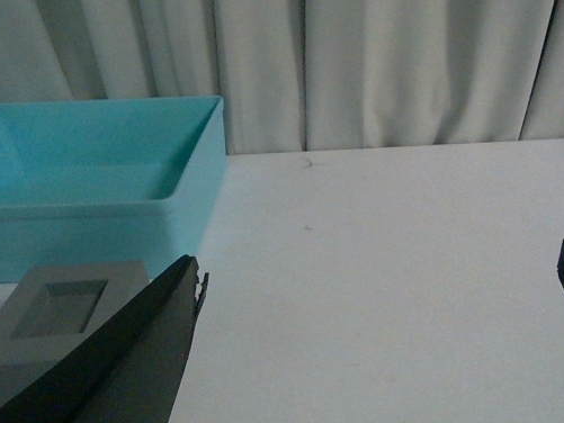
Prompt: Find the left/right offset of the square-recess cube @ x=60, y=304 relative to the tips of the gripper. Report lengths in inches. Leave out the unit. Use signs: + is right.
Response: -8.6

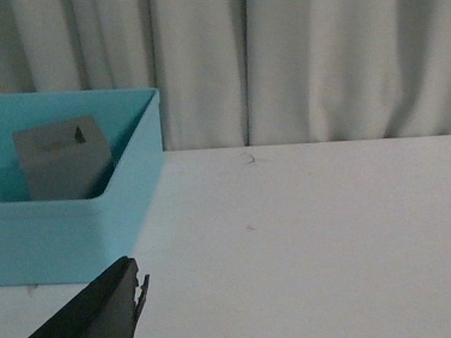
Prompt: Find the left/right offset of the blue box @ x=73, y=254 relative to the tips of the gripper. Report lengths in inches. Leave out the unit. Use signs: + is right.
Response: -7.5

